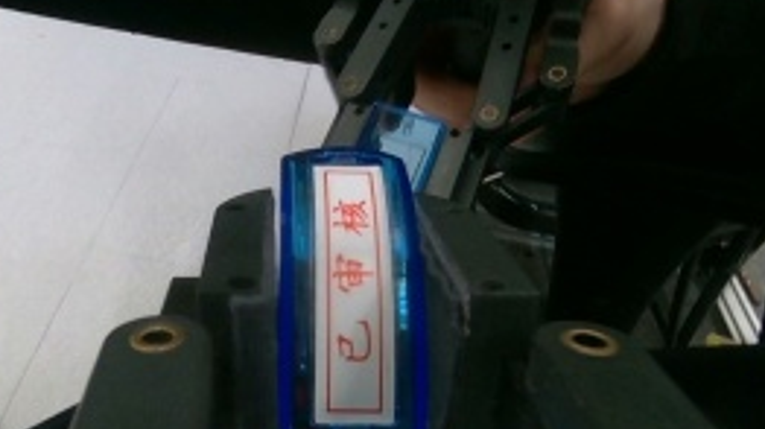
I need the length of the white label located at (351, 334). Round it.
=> 4 cm.
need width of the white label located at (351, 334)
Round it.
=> 1 cm.
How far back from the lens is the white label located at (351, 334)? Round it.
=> 10 cm.
